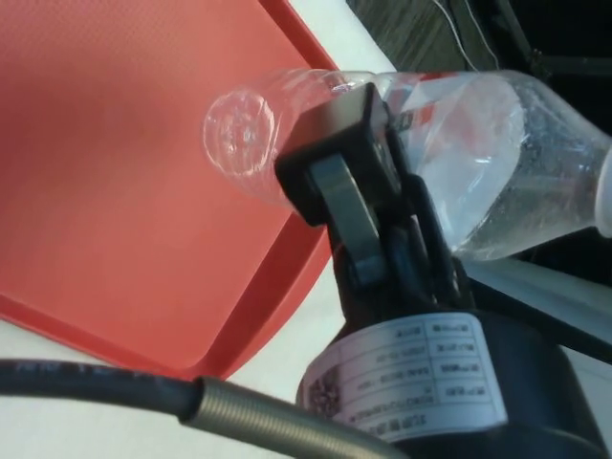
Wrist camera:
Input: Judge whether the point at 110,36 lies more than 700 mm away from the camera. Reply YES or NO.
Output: NO
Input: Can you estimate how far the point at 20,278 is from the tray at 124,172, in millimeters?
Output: I get 85 mm.
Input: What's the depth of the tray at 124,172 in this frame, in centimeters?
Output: I'd say 35.8 cm.
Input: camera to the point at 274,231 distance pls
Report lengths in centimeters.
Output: About 45.2 cm from the camera.
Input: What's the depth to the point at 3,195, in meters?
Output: 0.315 m, roughly.
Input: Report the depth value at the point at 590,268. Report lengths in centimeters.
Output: 208.7 cm or so.
